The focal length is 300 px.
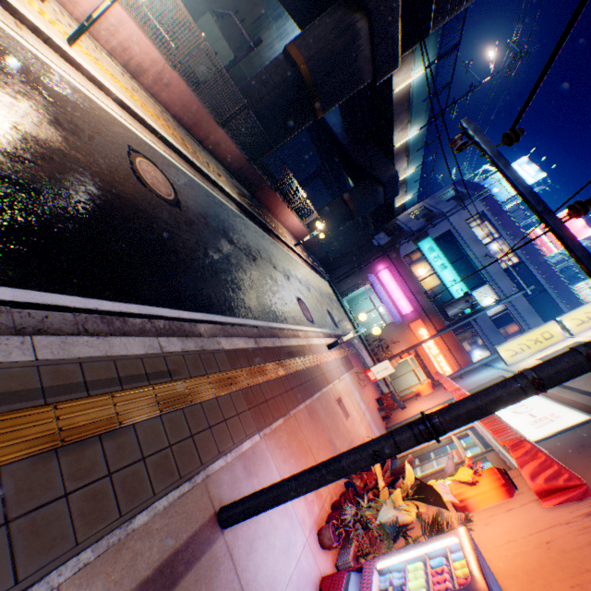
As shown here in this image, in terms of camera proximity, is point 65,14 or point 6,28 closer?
point 6,28

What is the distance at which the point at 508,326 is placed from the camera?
24.5m

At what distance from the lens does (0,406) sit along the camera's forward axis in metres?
2.04

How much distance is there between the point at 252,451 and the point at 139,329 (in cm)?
230

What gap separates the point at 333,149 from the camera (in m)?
27.1

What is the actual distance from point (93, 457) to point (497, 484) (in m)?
5.43

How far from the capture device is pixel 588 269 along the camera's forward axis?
96.0 inches

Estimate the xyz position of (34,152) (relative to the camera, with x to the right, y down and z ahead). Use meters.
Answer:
(-3.42, -1.87, 3.88)

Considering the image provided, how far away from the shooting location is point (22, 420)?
6.91ft

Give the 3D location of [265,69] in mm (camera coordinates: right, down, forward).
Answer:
(-1290, -9706, 12703)

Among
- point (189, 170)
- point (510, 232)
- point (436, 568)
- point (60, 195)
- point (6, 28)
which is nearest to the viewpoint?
point (436, 568)

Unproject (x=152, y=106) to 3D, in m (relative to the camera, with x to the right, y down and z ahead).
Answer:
(-4.16, -5.51, 8.62)

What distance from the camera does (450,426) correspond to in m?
2.55

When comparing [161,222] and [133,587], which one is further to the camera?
[161,222]

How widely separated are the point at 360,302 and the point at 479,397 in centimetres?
2931

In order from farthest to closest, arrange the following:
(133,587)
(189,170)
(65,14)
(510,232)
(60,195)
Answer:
(510,232) → (189,170) → (65,14) → (60,195) → (133,587)

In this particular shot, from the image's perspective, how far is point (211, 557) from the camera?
9.22ft

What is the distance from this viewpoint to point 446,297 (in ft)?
86.3

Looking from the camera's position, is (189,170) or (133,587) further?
(189,170)

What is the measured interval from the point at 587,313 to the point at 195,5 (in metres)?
24.8

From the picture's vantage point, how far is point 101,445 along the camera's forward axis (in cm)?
248

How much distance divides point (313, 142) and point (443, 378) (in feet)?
172

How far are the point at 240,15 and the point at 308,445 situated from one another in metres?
23.4
